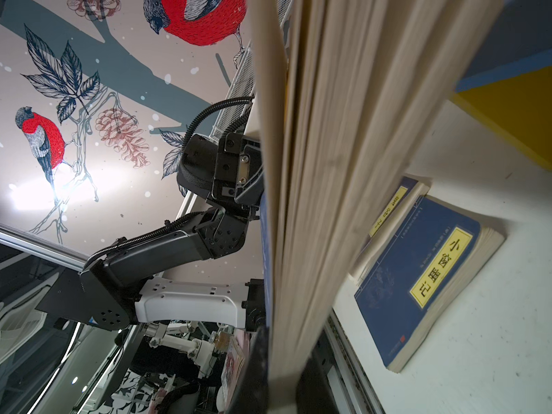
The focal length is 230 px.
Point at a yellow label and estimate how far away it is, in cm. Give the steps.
Pixel: (438, 269)
Opposite edges: (416, 300), (464, 231)
Span in pixels = √((464 − 416)² + (300 − 231)²) = 84 px
Actual span ≈ 9.0 cm
Depth = focal length × actual span ÷ span in pixels = 230 × 9.0 ÷ 84 = 24.6 cm
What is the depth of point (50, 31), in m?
0.59
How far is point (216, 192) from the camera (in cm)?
25.9
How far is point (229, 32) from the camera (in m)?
0.64
